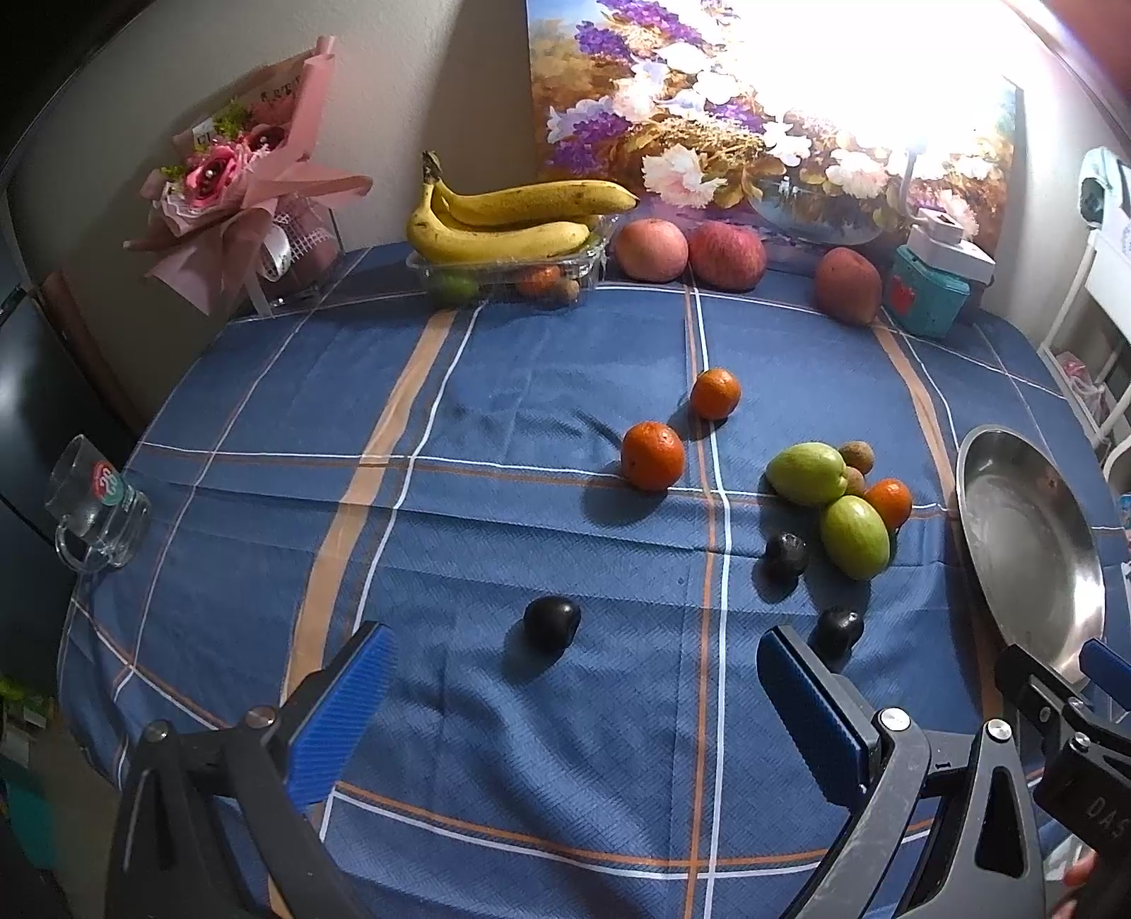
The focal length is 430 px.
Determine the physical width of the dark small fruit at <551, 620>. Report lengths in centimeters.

2.6

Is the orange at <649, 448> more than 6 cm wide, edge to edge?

No.

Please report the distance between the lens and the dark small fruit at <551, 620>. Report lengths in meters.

0.204

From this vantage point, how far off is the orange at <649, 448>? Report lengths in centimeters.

23.9

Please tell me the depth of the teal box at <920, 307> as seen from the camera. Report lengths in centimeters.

32.6

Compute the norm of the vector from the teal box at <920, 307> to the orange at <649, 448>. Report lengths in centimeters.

39.0

